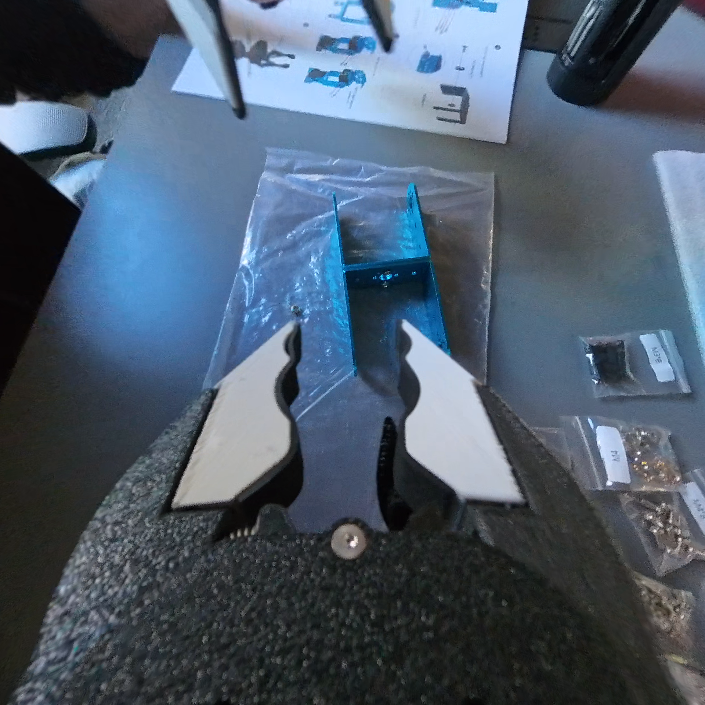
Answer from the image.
(1) Guess how far the instruction sheet at (400, 76) is from the lens.
Solution: 255 mm
(2) If I drew a straight line from the point at (589, 191) to the instruction sheet at (400, 76), how long would it be?
Solution: 183 mm
(3) How far does the black cylinder at (599, 49) lie from the point of view of this shot?
Solution: 215 mm
(4) Pick the farther one: the point at (276, 494) or the small loose screw at (295, 310).
Solution: The small loose screw at (295, 310)
(5) Camera distance of the point at (251, 385)?
Solution: 93 mm
(6) Can you tell me whether the point at (107, 680) or the point at (237, 184) is closer to the camera?
Solution: The point at (107, 680)
(7) distance camera the point at (404, 317)
Solution: 199 mm
(8) Of the two, the point at (589, 191) and the point at (693, 393), which is closest to the camera?
Solution: The point at (693, 393)
